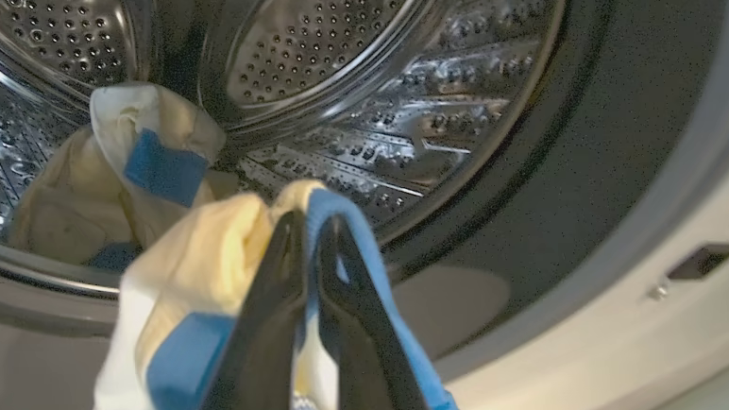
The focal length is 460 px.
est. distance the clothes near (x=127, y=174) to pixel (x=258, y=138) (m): 0.177
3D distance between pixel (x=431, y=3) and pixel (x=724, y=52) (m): 0.380
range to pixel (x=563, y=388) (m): 0.273
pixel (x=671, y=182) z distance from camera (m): 0.155
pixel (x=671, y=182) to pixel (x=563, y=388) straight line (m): 0.160
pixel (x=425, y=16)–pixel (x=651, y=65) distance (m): 0.355
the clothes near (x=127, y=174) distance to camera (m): 0.360
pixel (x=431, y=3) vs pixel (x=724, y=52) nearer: pixel (x=724, y=52)
